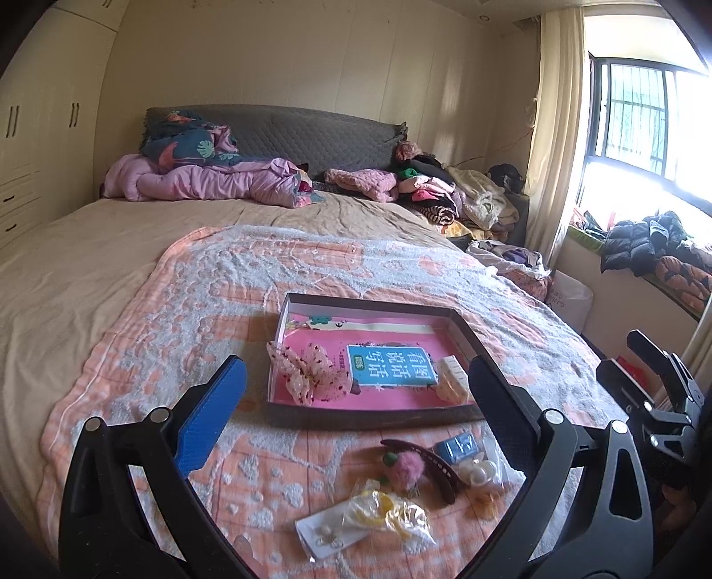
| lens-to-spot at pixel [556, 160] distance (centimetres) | 136.2 |
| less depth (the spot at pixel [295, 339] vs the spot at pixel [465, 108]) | spot at pixel [295, 339] |
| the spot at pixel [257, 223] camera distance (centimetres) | 91.2 |
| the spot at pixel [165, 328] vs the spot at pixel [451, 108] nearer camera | spot at pixel [165, 328] |
